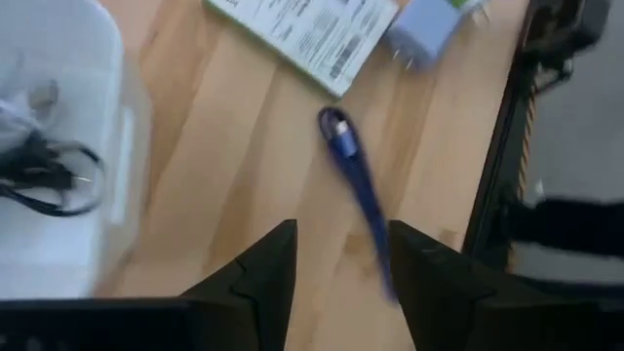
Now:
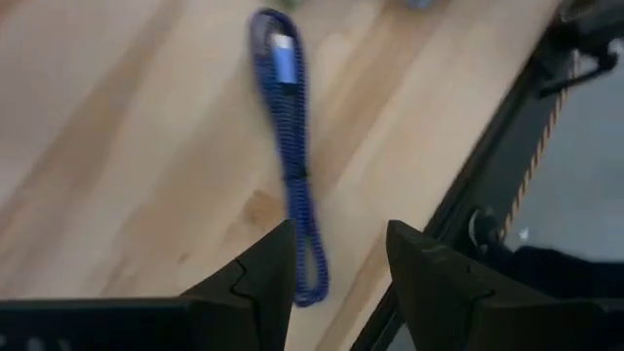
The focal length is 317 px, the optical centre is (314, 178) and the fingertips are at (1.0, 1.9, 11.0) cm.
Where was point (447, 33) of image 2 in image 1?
[446, 82]
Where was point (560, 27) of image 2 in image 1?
[524, 54]
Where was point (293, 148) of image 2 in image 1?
[367, 197]
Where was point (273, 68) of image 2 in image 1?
[340, 147]
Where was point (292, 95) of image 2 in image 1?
[356, 160]
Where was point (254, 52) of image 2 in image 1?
[326, 138]
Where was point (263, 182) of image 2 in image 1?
[352, 226]
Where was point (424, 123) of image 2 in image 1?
[447, 149]
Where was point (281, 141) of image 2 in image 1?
[358, 195]
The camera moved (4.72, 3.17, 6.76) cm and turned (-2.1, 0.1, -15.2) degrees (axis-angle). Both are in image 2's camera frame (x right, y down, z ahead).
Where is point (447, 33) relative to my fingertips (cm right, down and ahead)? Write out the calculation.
Match in image 1: (446, 82)
Lens distortion: small
Corrected for the turn = (446, 82) rotated by (2.1, -0.1, 15.2) degrees = (469, 108)
Disparity in y = 108 − 33 = 75 px
Pixels from centre = 108 − 178 = -70 px
Depth = (focal length × move down − pixels from centre × move ahead) / disparity = (317 × 3.17 − (-70) × 6.76) / 75 = (1004.89 − (-473.2)) / 75 = 1478.09 / 75 = 19.7 cm
Right of the camera ≈ 8.3 cm
Down from the camera ≈ -9.1 cm
From the fingertips = (right, down, depth) − fingertips = (8.3, -9.1, 19.7) − (1.0, 1.9, 11.0) = (7.3, -11.0, 8.7) cm
Between the fingers? no
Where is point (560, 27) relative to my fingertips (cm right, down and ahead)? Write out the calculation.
Match in image 1: (524, 54)
Lens distortion: small
Corrected for the turn = (524, 54) rotated by (2.1, -0.1, 15.2) degrees = (553, 101)
Disparity in y = 101 − 27 = 74 px
Pixels from centre = 101 − 178 = -77 px
Depth = (focal length × move down − pixels from centre × move ahead) / disparity = (317 × 3.17 − (-77) × 6.76) / 74 = (1004.89 − (-520.52)) / 74 = 1525.41 / 74 = 20.6 cm
Right of the camera ≈ 16.2 cm
Down from the camera ≈ -9.9 cm
From the fingertips = (right, down, depth) − fingertips = (16.2, -9.9, 20.6) − (1.0, 1.9, 11.0) = (15.2, -11.8, 9.6) cm
Between the fingers? no
